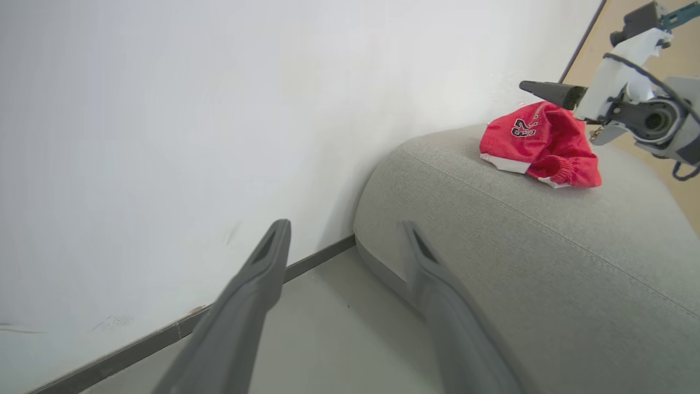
The spot at x=556, y=337 lies at roughly 35.4 cm from the camera.
The spot at x=220, y=152 and the spot at x=416, y=323 differ in depth, and the closer of them is the spot at x=220, y=152.
The camera sees the spot at x=164, y=131 at a depth of 27.5 cm.
Of the spot at x=267, y=353 and the spot at x=179, y=272, the shallower in depth is the spot at x=179, y=272.
The spot at x=575, y=204 appears at a camera distance of 37.9 cm.
